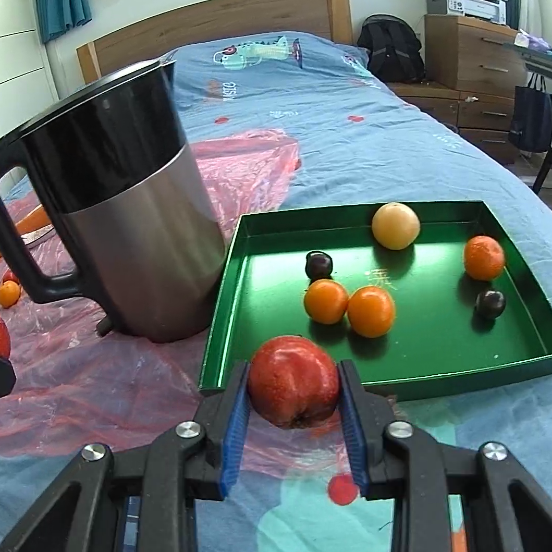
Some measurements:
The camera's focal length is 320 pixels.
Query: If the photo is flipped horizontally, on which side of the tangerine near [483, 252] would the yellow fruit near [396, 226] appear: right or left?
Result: right
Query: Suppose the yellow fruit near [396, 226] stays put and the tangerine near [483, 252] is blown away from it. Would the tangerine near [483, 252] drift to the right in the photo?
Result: yes
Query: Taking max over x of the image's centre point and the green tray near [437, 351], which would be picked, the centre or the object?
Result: the object
